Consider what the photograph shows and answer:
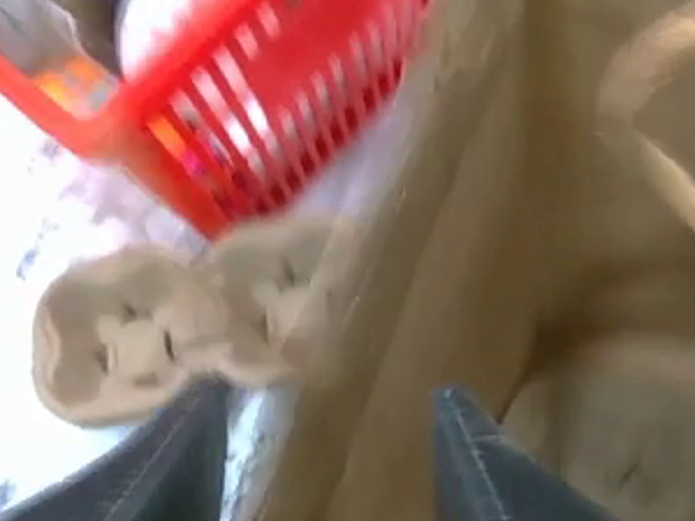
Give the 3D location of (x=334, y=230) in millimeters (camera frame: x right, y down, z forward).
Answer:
(-8, -18, 560)

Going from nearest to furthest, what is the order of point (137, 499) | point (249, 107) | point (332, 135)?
point (137, 499) < point (249, 107) < point (332, 135)

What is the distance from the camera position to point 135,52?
467 mm

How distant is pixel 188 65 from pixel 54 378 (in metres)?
0.24

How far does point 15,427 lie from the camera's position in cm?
61.0

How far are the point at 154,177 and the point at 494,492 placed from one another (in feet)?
1.29

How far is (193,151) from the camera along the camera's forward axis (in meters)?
0.48

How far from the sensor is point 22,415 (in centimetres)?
61.2

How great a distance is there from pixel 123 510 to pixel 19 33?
1.647 ft

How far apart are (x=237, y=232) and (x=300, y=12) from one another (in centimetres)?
15.2

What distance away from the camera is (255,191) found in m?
0.57

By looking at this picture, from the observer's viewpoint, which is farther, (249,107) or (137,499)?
(249,107)

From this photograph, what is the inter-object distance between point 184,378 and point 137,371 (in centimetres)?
6.4

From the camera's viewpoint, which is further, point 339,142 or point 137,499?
point 339,142

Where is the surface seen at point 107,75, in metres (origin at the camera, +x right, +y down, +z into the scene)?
(-0.130, -0.100, 0.496)

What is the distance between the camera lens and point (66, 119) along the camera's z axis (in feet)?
1.31

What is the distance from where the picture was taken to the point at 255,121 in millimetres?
512

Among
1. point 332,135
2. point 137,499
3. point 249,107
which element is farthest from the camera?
point 332,135

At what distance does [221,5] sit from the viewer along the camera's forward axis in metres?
0.41

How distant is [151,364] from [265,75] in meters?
0.21

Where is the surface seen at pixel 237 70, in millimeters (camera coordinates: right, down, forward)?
(-56, -96, 464)

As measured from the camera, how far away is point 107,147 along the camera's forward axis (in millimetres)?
403
